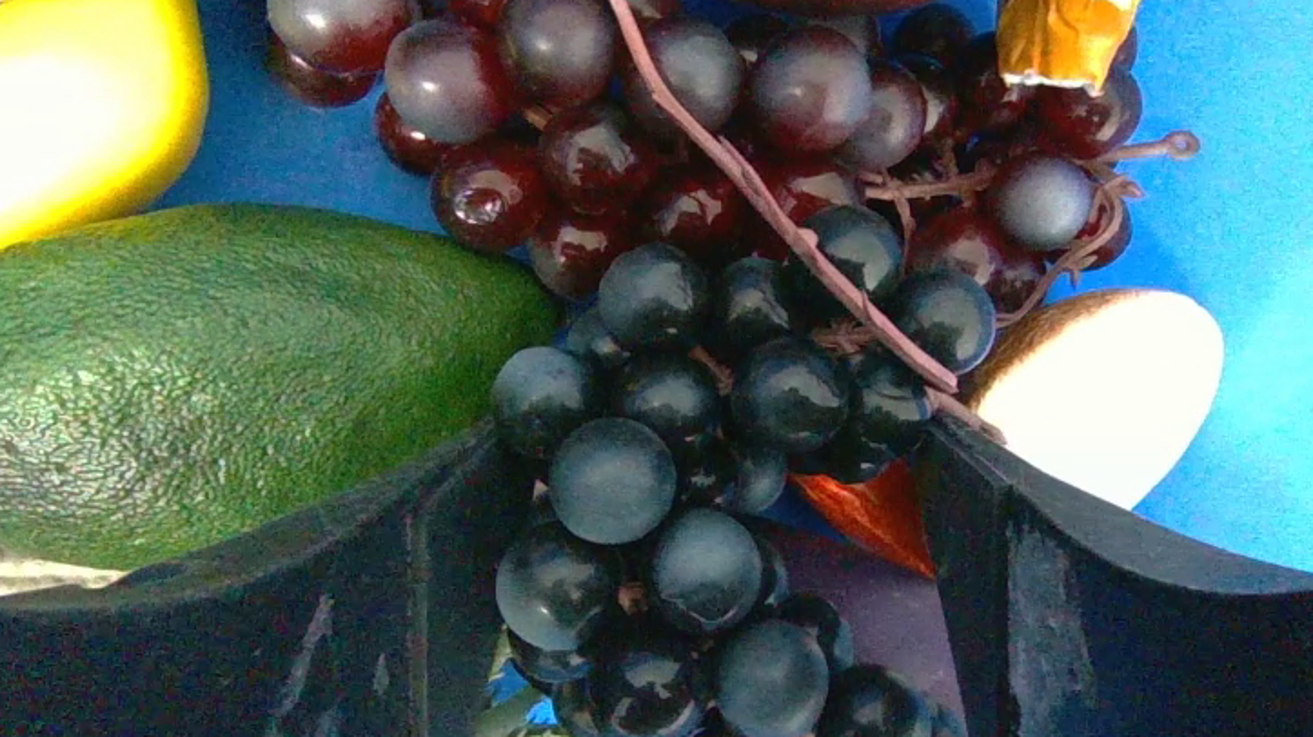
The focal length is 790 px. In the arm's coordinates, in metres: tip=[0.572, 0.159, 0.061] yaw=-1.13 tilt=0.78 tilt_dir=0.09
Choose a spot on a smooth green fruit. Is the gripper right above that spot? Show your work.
Smooth green fruit: at (233, 351)
Spot straight below the gripper: (722, 427)
Offset right in the image ≈ -0.077 m
Offset up in the image ≈ 0.020 m
Image right, in the arm's axes = (cos(yaw), sin(yaw)) = (cos(-1.13), sin(-1.13)) = (0.427, -0.904)
Image up, in the arm's axes = (-sin(yaw), cos(yaw)) = (0.904, 0.427)
Move = offset right × image right + offset up × image up = -0.077 × (0.427, -0.904) + 0.020 × (0.904, 0.427) = (-0.015, 0.078) m
New position = tip + move = (0.572, 0.159) + (-0.015, 0.078) = (0.557, 0.237) m
Distance to move = √((-0.015)² + 0.078²) = 0.079 m
Lined up (within 0.02 m)? 0.079 ≥ 0.02, so no
